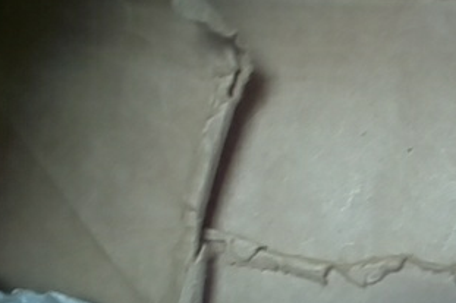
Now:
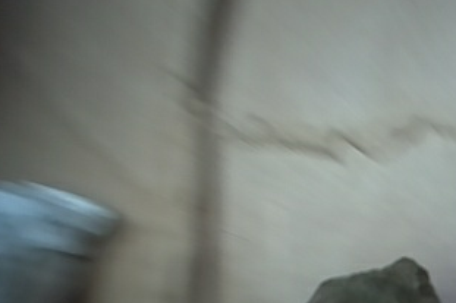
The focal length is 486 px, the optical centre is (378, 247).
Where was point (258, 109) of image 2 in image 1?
[257, 233]
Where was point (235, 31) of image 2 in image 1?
[241, 160]
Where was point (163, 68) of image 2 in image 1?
[173, 189]
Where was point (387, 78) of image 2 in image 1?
[376, 215]
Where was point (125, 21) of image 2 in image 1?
[142, 142]
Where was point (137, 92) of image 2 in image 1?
[148, 209]
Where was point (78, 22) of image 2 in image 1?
[100, 138]
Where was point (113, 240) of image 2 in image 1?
out of view
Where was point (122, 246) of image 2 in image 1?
out of view
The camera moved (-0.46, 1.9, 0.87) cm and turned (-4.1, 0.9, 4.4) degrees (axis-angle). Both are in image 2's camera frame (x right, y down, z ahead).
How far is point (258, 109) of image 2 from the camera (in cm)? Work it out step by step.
Match in image 1: (257, 233)
Lens distortion: small
With the camera's turn undone = (257, 233) rotated by (4.1, -0.9, -4.4) degrees = (246, 208)
Shift in y = 208 - 109 = 99 px
Pixels from centre = 208 - 247 = -39 px
Depth = (focal length · move down - pixels from centre · move ahead) / shift = (486 · 1.9 - (-39) · 0.87) / 99 = (923.4 - (-33.93)) / 99 = 957.33 / 99 = 9.7 cm
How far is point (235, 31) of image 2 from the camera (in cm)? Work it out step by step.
Match in image 1: (241, 160)
Lens distortion: too large to triangulate
Estimated depth ≈ 9.5 cm
